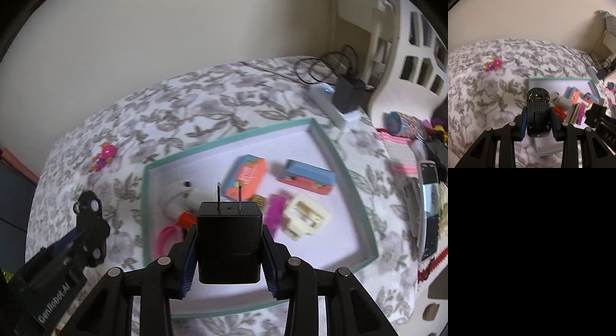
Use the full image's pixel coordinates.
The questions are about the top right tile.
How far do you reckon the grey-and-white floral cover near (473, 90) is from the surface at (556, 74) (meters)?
0.342 m.
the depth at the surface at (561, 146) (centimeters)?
17.0 cm.
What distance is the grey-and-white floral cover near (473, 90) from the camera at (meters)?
0.247 m.
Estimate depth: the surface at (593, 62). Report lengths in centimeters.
45.3 cm.
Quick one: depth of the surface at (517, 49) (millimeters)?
398 mm.
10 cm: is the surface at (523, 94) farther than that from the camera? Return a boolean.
True
